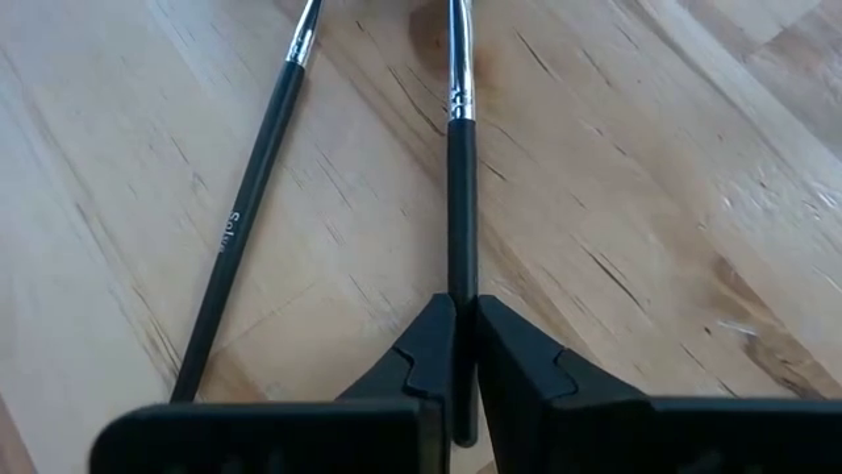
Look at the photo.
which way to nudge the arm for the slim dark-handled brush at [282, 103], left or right left
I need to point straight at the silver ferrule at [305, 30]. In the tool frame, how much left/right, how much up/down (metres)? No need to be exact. 0.04 to the left, then 0.07 up
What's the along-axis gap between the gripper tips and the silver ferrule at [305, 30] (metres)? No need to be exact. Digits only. 0.03
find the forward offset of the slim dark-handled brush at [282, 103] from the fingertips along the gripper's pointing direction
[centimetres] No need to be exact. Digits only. 2
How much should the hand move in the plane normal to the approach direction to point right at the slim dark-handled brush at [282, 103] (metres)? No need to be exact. 0.05 to the left, then 0.05 up
